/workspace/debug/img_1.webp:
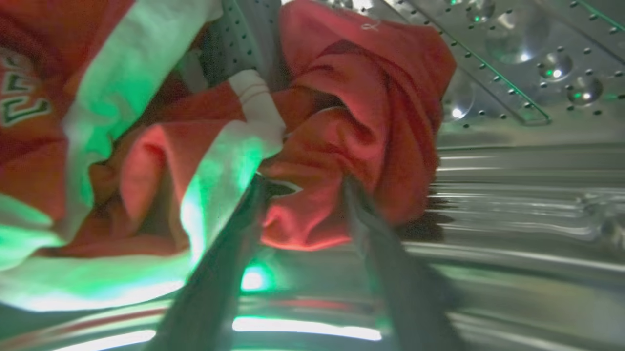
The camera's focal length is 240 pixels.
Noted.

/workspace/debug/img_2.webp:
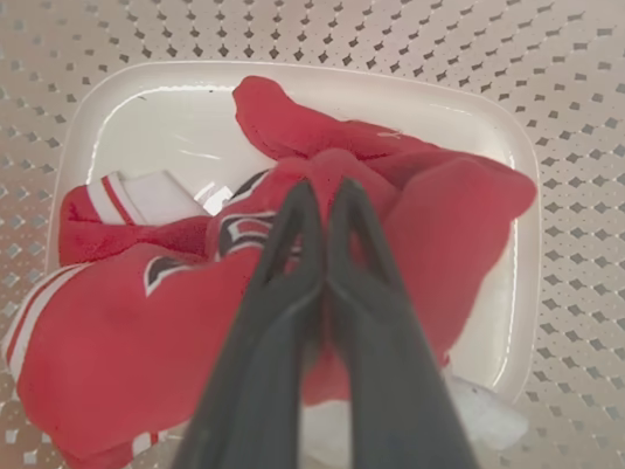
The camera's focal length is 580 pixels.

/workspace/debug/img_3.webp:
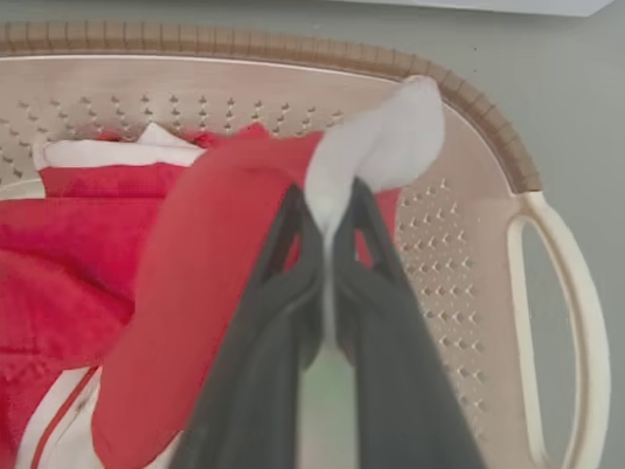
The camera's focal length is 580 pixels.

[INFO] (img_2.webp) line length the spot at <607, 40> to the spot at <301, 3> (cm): 13
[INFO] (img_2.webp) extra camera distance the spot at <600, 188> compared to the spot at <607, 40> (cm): 6
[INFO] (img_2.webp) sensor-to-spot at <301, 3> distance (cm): 24
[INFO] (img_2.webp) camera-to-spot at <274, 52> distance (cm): 29
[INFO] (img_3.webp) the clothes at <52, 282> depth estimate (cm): 28
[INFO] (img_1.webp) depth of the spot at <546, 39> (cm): 20
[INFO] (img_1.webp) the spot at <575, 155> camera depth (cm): 19
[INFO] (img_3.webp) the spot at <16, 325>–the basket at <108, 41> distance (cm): 14
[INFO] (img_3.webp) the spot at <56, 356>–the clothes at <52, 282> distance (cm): 3
